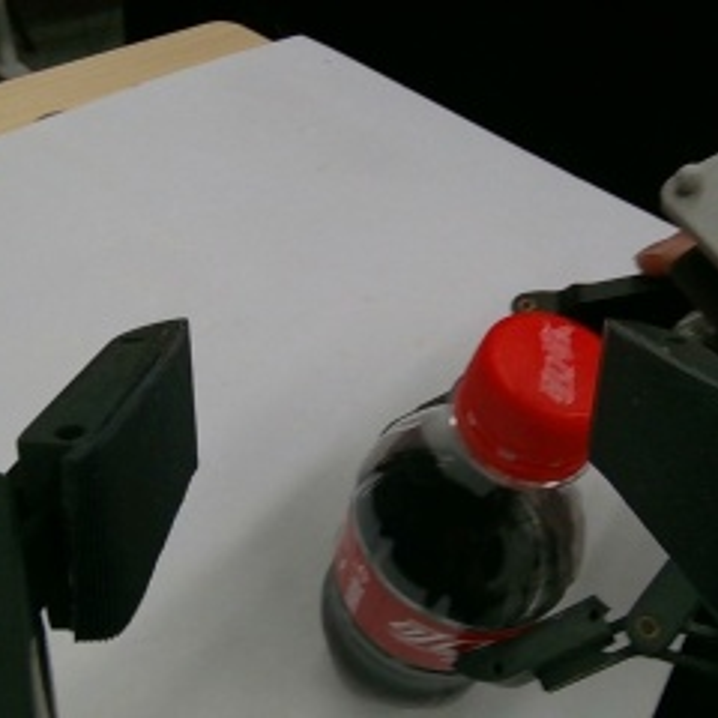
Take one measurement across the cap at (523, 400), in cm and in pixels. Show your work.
Physical size ≈ 3.6 cm
Opposite edges: (512, 484), (536, 312)
Size in pixels = √((536 − 512)² + (484 − 312)²) = 174 px
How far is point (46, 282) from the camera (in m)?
0.36
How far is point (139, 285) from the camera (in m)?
0.37
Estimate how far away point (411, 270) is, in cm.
41.3
